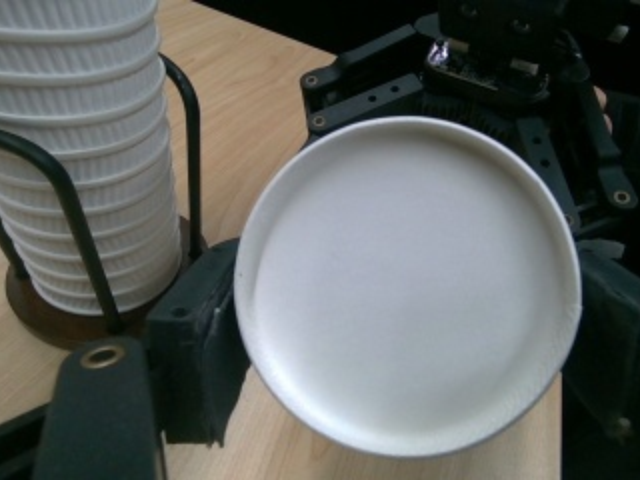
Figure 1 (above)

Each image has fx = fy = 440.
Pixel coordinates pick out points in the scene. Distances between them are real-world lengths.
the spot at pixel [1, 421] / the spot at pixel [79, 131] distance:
0.14 m
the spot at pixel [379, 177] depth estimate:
0.08 m
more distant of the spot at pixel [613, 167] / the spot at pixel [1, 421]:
the spot at pixel [1, 421]
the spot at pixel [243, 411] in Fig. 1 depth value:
0.23 m
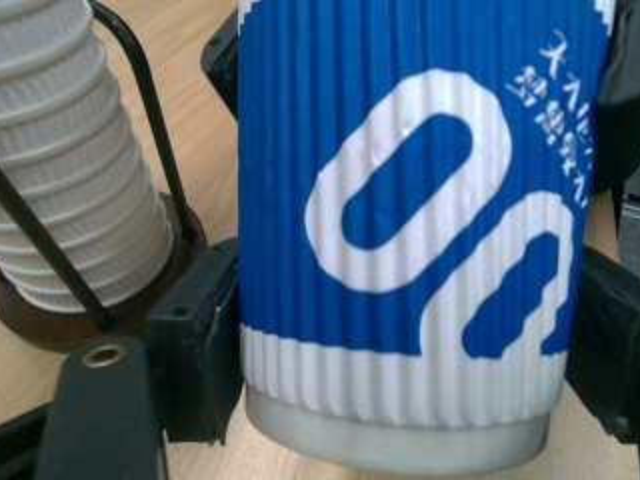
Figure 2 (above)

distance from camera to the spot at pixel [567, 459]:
0.18 m
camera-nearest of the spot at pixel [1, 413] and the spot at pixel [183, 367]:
the spot at pixel [183, 367]
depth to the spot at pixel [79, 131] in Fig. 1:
0.17 m
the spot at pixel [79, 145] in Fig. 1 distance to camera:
0.17 m
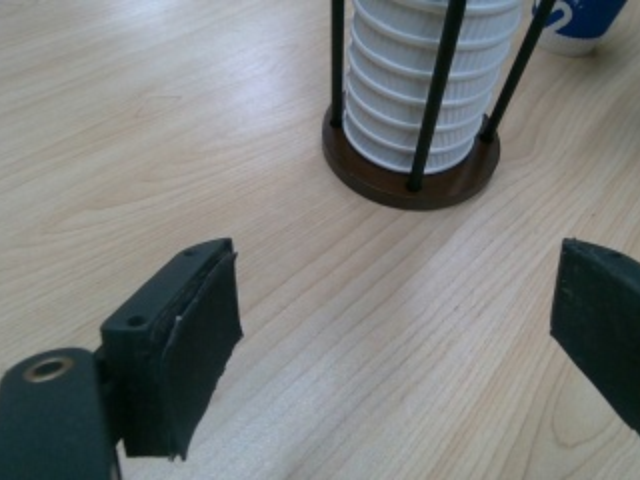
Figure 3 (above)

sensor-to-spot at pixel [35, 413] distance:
0.06 m
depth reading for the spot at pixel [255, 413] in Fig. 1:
0.23 m
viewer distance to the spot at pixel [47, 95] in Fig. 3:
0.28 m
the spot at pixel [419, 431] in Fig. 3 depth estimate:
0.17 m
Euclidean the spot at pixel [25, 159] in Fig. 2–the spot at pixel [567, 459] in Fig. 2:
0.24 m
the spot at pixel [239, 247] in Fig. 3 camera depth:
0.22 m
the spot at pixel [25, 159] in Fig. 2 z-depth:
0.15 m
